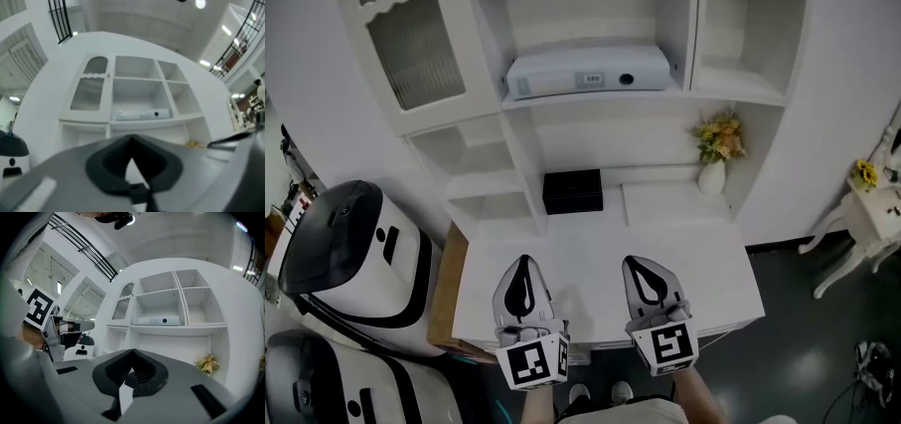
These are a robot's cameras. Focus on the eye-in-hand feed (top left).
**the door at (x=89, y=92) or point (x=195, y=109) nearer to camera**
It looks like the door at (x=89, y=92) is nearer.

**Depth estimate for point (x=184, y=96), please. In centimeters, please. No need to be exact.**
Approximately 71 cm.

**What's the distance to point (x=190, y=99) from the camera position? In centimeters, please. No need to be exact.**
About 64 cm.

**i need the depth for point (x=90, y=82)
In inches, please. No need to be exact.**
I'd say 19 in.

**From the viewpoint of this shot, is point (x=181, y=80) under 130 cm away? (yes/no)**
Yes

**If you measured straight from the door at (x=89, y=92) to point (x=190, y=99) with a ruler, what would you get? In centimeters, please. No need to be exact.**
81 cm

